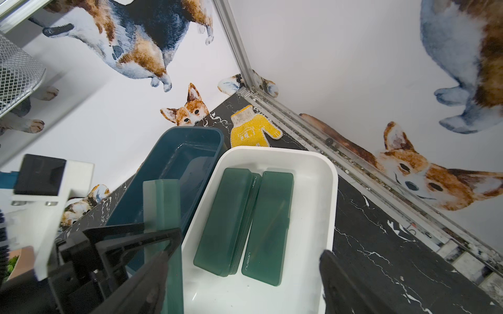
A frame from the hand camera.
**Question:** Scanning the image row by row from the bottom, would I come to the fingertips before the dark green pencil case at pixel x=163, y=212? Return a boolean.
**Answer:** true

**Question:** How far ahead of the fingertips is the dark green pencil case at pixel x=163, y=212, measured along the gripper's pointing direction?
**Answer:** roughly 8.8 centimetres

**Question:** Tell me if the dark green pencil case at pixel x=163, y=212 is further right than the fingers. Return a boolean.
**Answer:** false

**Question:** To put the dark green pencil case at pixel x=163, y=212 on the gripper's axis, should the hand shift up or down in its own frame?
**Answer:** down

